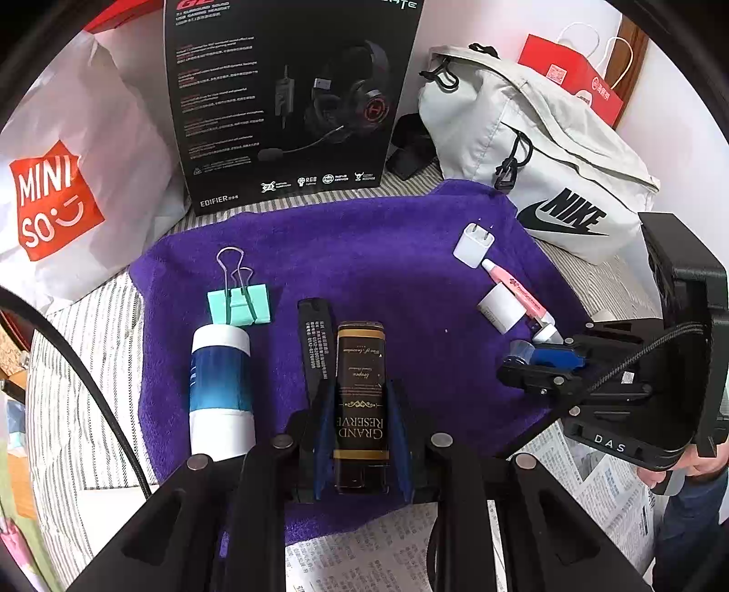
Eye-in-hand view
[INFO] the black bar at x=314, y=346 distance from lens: 17 centimeters
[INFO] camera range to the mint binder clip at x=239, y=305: 17 centimeters
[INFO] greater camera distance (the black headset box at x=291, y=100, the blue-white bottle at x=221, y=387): the black headset box
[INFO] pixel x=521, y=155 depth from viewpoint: 21 centimeters
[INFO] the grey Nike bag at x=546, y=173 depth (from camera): 21 centimeters
